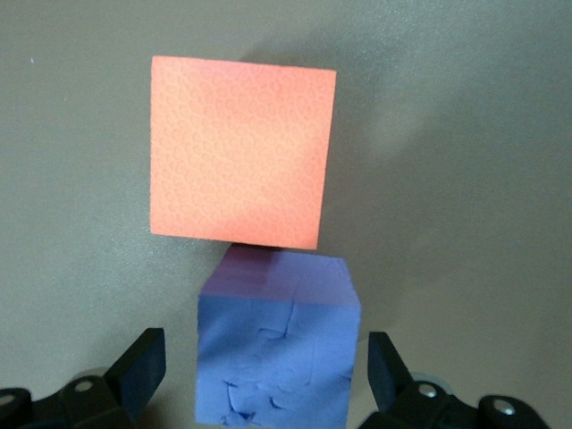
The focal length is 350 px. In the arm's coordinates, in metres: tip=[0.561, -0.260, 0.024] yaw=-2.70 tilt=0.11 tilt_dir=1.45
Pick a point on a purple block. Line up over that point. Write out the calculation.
Purple block: pixel (276, 344)
Going straight down, the gripper lands at: (267, 349)
Error right in the image ≈ 0.007 m
Error up in the image ≈ 0.020 m
Image right, in the arm's axes = (cos(yaw), sin(yaw)) = (cos(-2.70), sin(-2.70)) = (-0.904, -0.427)
Image up, in the arm's axes = (-sin(yaw), cos(yaw)) = (0.427, -0.904)
Move = error right × image right + error up × image up = 0.007 × (-0.904, -0.427) + 0.020 × (0.427, -0.904) = (0.002, -0.021) m
Target = tip + move = (0.561, -0.260) + (0.002, -0.021) = (0.563, -0.281) m
Distance to move = √(0.002² + (-0.021)²) = 0.021 m
Lined up to begin with (within 0.02 m)? 0.021 ≥ 0.02, so no
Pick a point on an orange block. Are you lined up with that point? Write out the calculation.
Orange block: pixel (240, 149)
Going straight down, the gripper lands at: (267, 349)
Error right in the image ≈ -0.002 m
Error up in the image ≈ 0.093 m
Image right, in the arm's axes = (cos(yaw), sin(yaw)) = (cos(-2.70), sin(-2.70)) = (-0.904, -0.427)
Image up, in the arm's axes = (-sin(yaw), cos(yaw)) = (0.427, -0.904)
Move = error right × image right + error up × image up = -0.002 × (-0.904, -0.427) + 0.093 × (0.427, -0.904) = (0.042, -0.083) m
Target = tip + move = (0.561, -0.260) + (0.042, -0.083) = (0.603, -0.343) m
Distance to move = √(0.042² + (-0.083)²) = 0.093 m
Lined up (within 0.02 m)? 0.093 ≥ 0.02, so no
